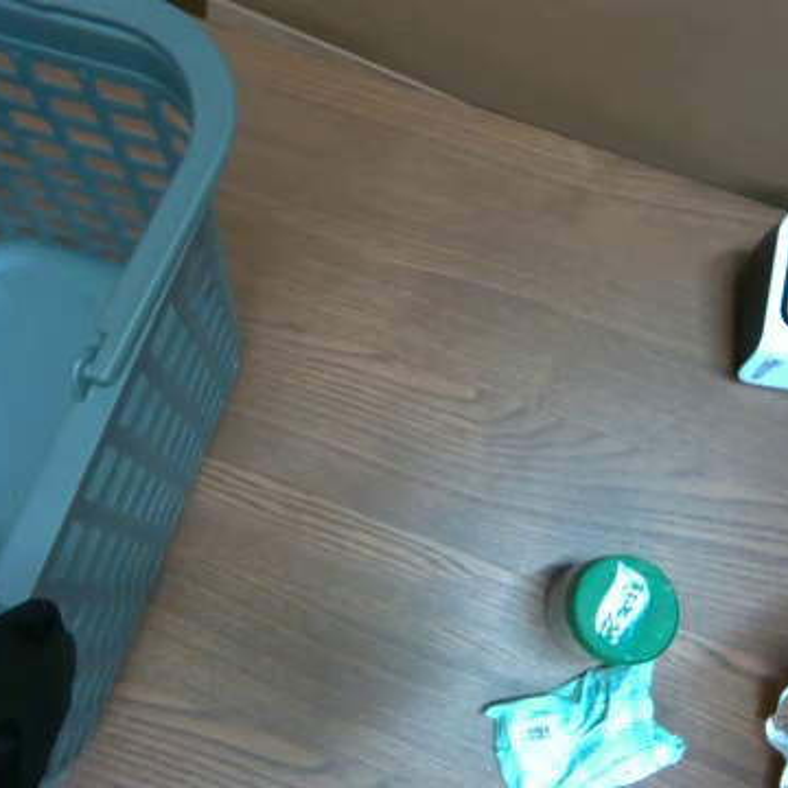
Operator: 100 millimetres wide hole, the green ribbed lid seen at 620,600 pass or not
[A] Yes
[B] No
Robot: [A]
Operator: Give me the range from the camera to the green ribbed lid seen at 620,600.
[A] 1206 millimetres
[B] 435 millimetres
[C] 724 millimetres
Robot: [B]
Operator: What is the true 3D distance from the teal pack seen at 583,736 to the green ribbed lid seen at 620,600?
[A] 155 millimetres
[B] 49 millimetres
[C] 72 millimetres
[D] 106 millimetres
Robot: [D]
